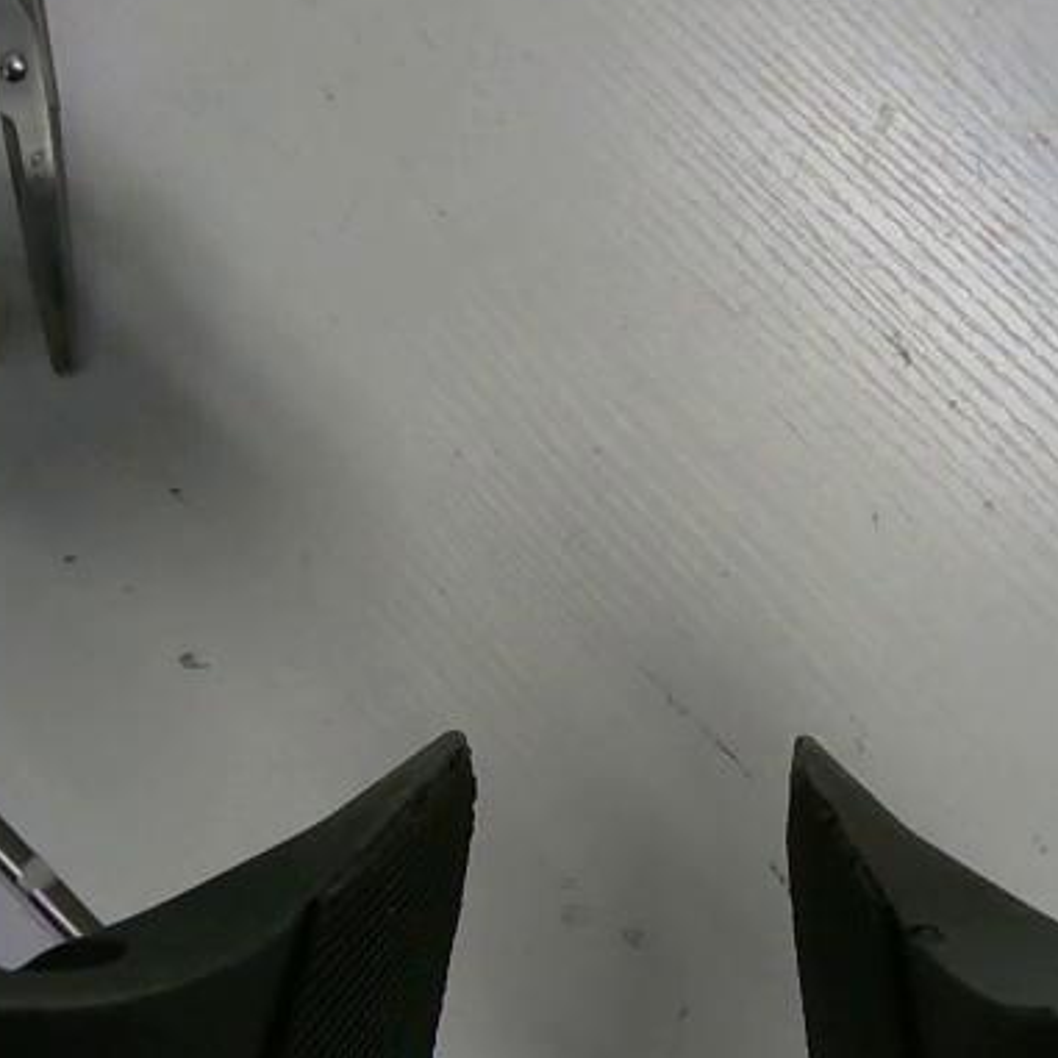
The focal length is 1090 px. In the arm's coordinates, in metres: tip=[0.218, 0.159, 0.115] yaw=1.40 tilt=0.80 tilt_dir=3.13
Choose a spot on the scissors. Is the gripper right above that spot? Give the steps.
Scissors: at (40, 204)
Where the gripper would land: (716, 666)
Offset right in the image ~ -0.165 m
Offset up in the image ~ 0.109 m
Image right, in the arm's axes = (cos(yaw), sin(yaw)) = (cos(1.40), sin(1.40)) = (0.170, 0.985)
Image up, in the arm's axes = (-sin(yaw), cos(yaw)) = (-0.985, 0.170)
Move = offset right * image right + offset up * image up = -0.165 * (0.170, 0.985) + 0.109 * (-0.985, 0.170) = (-0.135, -0.144) m
New position = tip + move = (0.218, 0.159) + (-0.135, -0.144) = (0.083, 0.015) m
Distance to move = sqrt((-0.135)**2 + (-0.144)**2) = 0.197 m
Lined up (within 0.02 m)? 0.197 >= 0.02, so no
